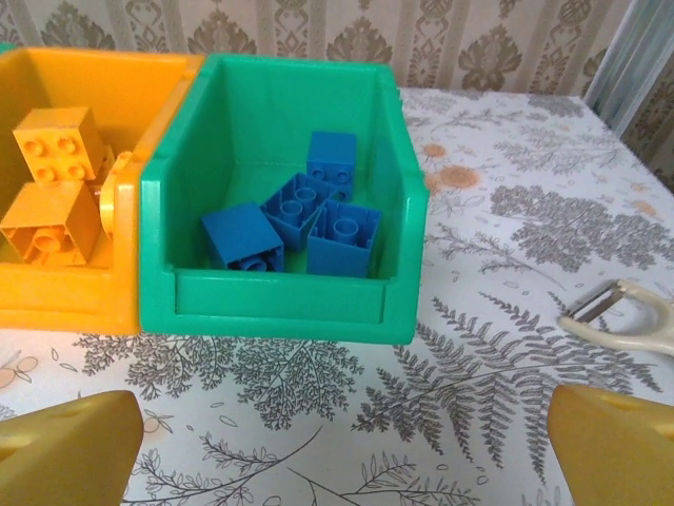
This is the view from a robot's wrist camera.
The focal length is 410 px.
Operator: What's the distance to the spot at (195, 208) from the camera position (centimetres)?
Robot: 21.2cm.
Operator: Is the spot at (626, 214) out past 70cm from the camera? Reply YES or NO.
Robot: NO.
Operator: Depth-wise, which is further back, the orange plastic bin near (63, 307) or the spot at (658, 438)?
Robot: The orange plastic bin near (63, 307).
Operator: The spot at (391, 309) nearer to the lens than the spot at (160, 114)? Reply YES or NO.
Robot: YES.
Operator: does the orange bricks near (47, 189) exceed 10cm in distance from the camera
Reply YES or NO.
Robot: YES.
